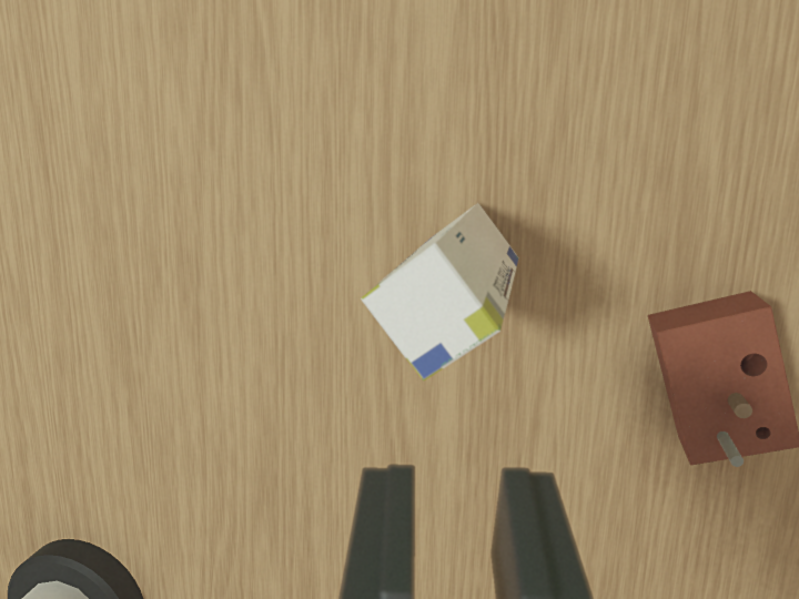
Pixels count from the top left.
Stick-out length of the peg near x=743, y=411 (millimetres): 11
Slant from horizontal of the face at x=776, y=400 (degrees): 0
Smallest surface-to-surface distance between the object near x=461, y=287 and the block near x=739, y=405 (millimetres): 65
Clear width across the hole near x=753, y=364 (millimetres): 10
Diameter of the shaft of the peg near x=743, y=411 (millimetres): 7
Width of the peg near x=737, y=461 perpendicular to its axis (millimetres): 5
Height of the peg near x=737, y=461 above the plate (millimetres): 23
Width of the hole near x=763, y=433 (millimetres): 6
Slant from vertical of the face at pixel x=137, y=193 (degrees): 90
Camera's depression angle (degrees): 71
